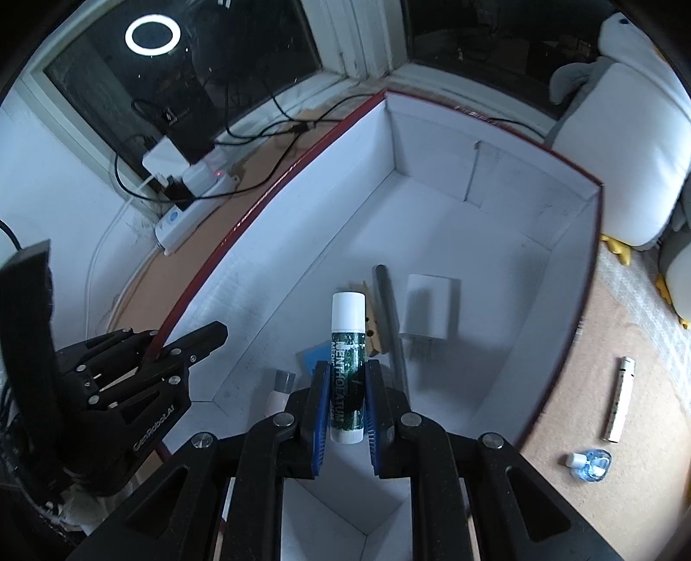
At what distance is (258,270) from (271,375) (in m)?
0.090

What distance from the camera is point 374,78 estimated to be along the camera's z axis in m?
0.354

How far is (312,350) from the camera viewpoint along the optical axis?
21.4cm

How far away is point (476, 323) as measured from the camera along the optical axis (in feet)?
0.640

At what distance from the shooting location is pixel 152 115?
0.624 ft

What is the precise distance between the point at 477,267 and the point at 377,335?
106 millimetres

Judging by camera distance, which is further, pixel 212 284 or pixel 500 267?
pixel 500 267

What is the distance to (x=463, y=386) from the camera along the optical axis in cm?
18.2

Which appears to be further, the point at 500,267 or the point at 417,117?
the point at 500,267

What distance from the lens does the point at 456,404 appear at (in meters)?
0.178

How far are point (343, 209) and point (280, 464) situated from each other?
21.0 cm

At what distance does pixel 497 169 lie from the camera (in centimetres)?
17.3

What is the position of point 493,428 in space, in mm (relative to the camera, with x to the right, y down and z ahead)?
(82, 71, 119)

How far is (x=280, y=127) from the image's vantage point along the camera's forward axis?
335mm

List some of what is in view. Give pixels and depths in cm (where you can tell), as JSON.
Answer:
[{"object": "grey cap", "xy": [281, 386], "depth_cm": 19.4}, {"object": "white lighter-shaped stick", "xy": [620, 399]}, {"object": "dark green label", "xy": [347, 363], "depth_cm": 11.5}, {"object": "small clear blue bottle", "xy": [592, 464]}]

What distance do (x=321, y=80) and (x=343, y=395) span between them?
1.600 ft

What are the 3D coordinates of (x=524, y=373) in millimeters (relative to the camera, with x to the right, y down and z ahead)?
(104, 43, 127)

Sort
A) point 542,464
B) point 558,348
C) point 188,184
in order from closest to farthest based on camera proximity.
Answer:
point 558,348 → point 542,464 → point 188,184
